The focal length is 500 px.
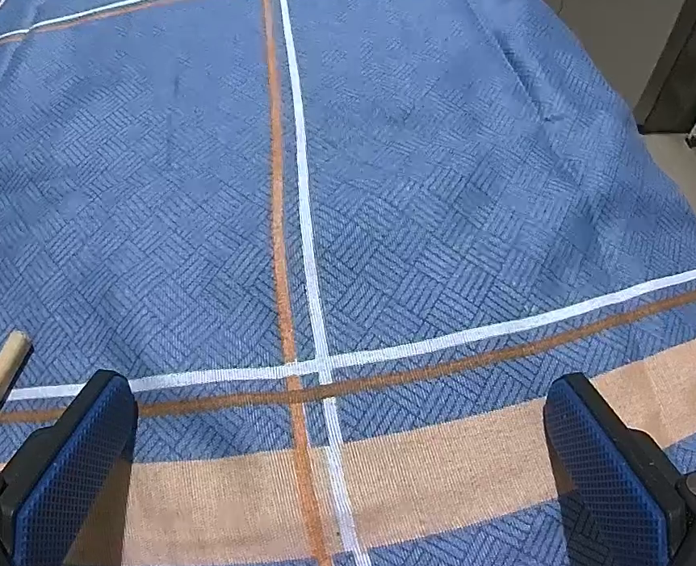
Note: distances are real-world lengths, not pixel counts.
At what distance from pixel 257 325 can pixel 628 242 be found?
4.52 inches

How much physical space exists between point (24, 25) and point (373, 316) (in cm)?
25.3

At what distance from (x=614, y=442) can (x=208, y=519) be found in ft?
0.287

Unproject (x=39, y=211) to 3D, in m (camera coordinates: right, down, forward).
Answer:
(-0.104, -0.022, 0.144)

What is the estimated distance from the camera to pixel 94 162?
0.506 ft

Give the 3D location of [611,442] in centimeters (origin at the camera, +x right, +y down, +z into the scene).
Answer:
(5.0, 3.2, 8.2)

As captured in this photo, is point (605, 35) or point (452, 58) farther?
point (605, 35)

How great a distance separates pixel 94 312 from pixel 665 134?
5.438ft

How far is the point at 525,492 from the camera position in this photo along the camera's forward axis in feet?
0.345

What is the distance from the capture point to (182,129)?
162 millimetres

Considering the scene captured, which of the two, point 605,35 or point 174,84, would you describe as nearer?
point 174,84

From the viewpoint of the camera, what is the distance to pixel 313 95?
0.170 meters

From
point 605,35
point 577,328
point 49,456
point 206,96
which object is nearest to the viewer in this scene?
point 49,456

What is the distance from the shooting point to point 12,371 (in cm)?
11.5

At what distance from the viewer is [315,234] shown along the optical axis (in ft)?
0.459

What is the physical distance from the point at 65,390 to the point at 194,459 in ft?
0.135

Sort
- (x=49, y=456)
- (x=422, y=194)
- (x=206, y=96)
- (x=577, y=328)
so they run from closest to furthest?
1. (x=49, y=456)
2. (x=577, y=328)
3. (x=422, y=194)
4. (x=206, y=96)

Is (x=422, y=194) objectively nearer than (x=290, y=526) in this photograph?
No

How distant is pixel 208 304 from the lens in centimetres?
12.9

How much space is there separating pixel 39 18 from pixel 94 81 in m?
0.096

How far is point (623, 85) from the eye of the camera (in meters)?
1.218

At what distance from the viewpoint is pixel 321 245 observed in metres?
0.138

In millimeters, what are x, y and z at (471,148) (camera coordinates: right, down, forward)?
(41, -44, 157)
